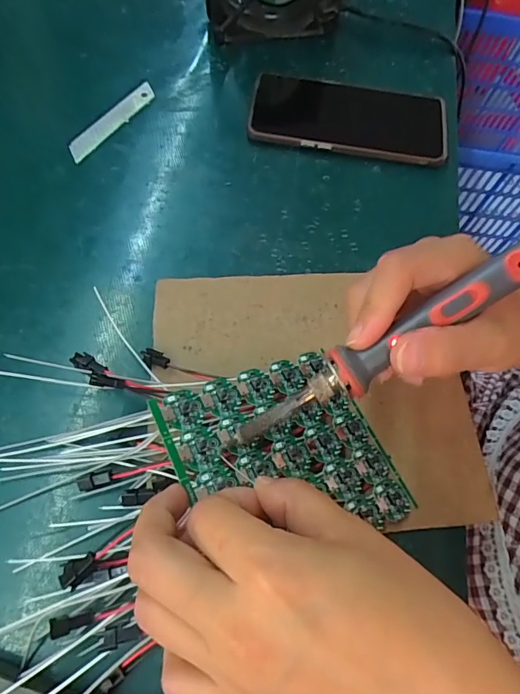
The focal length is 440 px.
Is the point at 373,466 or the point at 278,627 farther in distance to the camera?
the point at 373,466

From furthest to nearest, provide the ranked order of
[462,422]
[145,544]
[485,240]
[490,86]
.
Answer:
[490,86], [485,240], [462,422], [145,544]

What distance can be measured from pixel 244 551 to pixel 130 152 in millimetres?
319

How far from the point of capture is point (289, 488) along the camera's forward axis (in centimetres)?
19.3

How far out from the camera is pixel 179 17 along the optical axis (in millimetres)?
427

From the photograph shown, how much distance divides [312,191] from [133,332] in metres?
0.18

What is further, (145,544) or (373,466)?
(373,466)

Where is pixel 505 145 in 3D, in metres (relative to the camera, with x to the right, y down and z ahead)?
(0.700, -0.573, 1.257)

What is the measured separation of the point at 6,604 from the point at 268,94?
0.48m

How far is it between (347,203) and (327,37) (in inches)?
7.88

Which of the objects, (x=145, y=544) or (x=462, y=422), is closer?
(x=145, y=544)

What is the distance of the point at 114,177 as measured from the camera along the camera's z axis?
0.34 meters

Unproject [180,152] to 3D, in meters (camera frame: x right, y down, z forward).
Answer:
(-0.064, -0.157, 0.358)

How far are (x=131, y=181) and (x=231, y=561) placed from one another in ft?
0.96

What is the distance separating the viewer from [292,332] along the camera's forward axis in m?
0.29

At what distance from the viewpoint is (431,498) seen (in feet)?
0.83

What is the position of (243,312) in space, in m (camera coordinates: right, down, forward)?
(-0.011, -0.023, 0.299)

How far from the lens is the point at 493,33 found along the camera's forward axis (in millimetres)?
1002

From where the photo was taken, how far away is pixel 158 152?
0.36m

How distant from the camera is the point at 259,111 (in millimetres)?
489

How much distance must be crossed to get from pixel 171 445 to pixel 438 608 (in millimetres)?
130

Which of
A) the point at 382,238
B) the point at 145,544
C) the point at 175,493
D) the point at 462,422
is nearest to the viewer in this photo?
the point at 145,544

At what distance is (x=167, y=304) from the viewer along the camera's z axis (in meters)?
0.30
